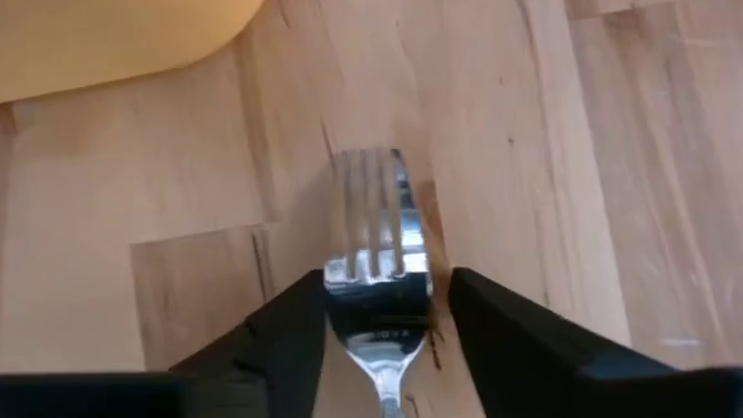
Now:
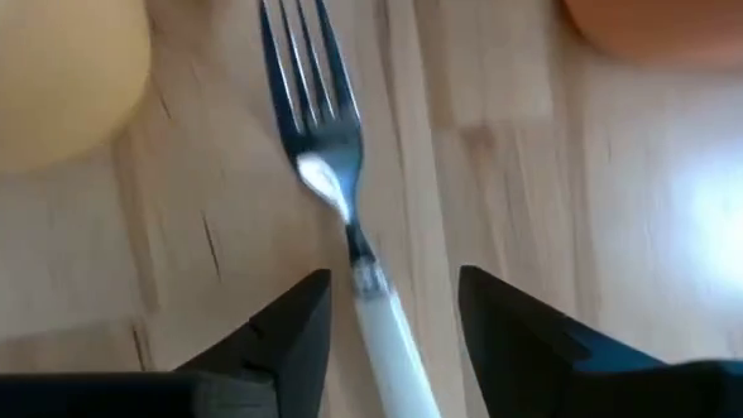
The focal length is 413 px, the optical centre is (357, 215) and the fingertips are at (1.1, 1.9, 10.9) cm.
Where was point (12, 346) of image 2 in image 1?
[147, 250]
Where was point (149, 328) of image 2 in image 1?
[267, 234]
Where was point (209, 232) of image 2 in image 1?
[326, 135]
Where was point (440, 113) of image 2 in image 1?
[579, 5]
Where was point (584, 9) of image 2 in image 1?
out of view
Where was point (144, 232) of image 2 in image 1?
[264, 137]
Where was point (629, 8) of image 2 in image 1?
out of view
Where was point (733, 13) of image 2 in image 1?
out of view
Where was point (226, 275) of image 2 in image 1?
[344, 179]
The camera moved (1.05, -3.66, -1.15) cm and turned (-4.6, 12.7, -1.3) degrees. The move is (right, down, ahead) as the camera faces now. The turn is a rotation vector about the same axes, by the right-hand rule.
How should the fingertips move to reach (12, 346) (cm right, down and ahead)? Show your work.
Same point in image 1: (147, 250)
Lens distortion: small
With the camera's turn undone = (147, 250) rotated by (4.6, -12.7, 1.3) degrees = (15, 213)
Disparity in y = 213 − 346 = -133 px
Pixels from centre = 213 − 215 = -2 px
Depth = (focal length × move down − pixels from centre × move ahead) ÷ disparity = (413 × (-3.66) − (-2) × (-1.15)) ÷ (-133) = (-1511.58 − 2.3) ÷ (-133) = -1513.88 ÷ (-133) = 11.4 cm
Right of the camera ≈ -9.7 cm
Down from the camera ≈ 3.7 cm
From the fingertips = (right, down, depth) − fingertips = (-9.7, 3.7, 11.4) − (1.1, 1.9, 10.9) = (-10.8, 1.8, 0.5) cm
Between the fingers? no
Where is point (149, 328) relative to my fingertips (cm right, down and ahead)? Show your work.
Same point in image 1: (267, 234)
Lens distortion: small
With the camera's turn undone = (267, 234) rotated by (4.6, -12.7, 1.3) degrees = (164, 198)
Disparity in y = 198 − 328 = -130 px
Pixels from centre = 198 − 215 = -17 px
Depth = (focal length × move down − pixels from centre × move ahead) ÷ disparity = (413 × (-3.66) − (-17) × (-1.15)) ÷ (-130) = (-1511.58 − 19.55) ÷ (-130) = -1531.13 ÷ (-130) = 11.8 cm
Right of the camera = (x − centre x) × depth ÷ focal length = (149 − 357) × 11.8 ÷ 413 = -5.9 cm
Down from the camera = (y − centre y) × depth ÷ focal length = (328 − 215) × 11.8 ÷ 413 = 3.2 cm
From the fingertips = (right, down, depth) − fingertips = (-5.9, 3.2, 11.8) − (1.1, 1.9, 10.9) = (-7.0, 1.3, 0.9) cm
Between the fingers? no
